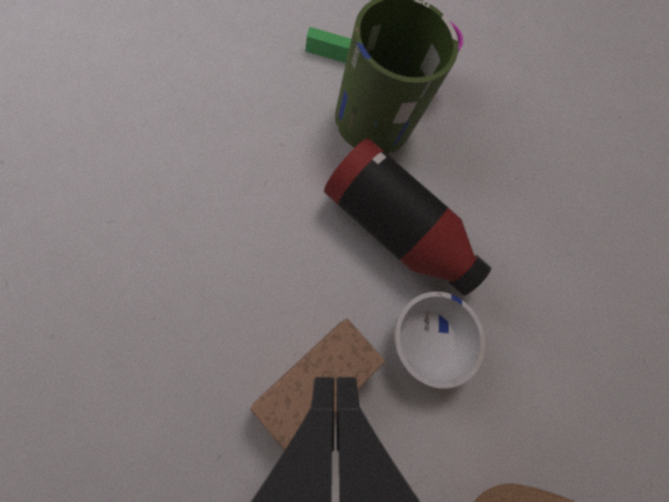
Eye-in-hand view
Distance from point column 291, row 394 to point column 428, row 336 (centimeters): 11.5cm
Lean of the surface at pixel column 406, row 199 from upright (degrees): 85 degrees
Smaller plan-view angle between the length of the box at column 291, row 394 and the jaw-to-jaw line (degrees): 42 degrees
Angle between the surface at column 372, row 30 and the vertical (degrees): 0 degrees
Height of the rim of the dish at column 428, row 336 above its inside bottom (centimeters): 2.3cm
